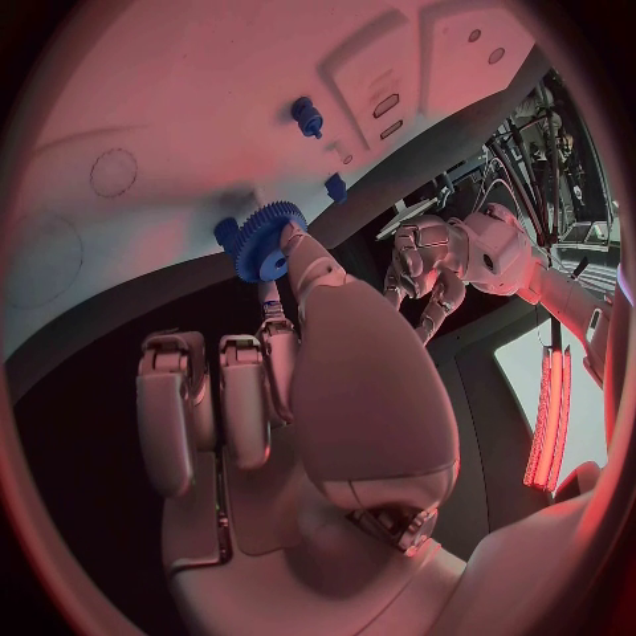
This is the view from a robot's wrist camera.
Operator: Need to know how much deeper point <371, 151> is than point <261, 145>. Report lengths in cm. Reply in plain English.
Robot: Behind point <261, 145>, at a greater camera distance, sits point <371, 151>, by 6.8 centimetres.
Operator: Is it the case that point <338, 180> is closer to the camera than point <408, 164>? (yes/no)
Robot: Yes.
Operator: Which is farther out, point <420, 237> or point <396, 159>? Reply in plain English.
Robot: Between point <420, 237> and point <396, 159>, the more distant from the lens is point <396, 159>.
